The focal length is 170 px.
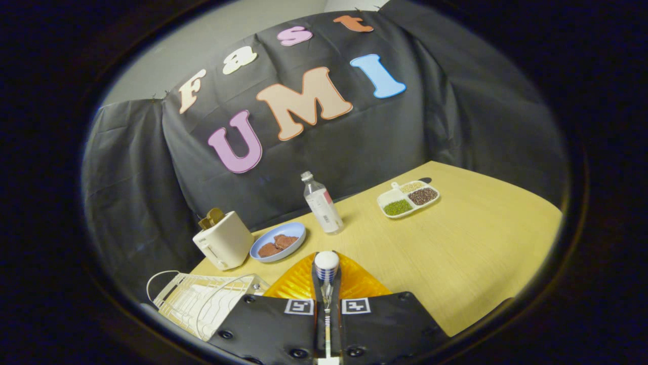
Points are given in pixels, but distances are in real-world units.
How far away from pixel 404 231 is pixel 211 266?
708mm

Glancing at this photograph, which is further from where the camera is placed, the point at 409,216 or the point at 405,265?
the point at 409,216

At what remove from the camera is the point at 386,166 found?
26.36 inches

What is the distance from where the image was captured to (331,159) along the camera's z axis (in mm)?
707

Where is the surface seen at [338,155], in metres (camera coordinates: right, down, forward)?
(0.043, -0.165, 0.698)

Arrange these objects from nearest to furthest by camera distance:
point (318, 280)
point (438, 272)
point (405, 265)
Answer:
point (318, 280), point (438, 272), point (405, 265)

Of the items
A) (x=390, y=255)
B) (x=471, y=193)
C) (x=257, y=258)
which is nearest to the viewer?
(x=390, y=255)

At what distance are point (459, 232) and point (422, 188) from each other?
7.91 inches

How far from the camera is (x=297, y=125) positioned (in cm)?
67.0

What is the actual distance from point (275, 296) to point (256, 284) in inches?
8.42

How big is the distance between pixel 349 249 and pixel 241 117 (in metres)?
0.803

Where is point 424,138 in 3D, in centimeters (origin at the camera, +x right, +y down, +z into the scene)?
(40.4, -24.4, 58.4)

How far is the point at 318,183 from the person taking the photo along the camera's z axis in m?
0.411

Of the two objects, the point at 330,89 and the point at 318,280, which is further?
the point at 330,89

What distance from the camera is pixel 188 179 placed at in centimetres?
74.8

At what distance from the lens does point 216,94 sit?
621 mm

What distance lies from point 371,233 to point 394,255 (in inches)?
3.88

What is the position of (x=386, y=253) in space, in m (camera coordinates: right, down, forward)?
(0.106, 0.136, 0.273)

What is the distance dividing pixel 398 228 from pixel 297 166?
544 millimetres

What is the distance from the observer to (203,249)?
0.379m

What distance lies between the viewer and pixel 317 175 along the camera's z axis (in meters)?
0.738

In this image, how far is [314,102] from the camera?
2.071 feet

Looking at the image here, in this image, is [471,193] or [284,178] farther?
[284,178]
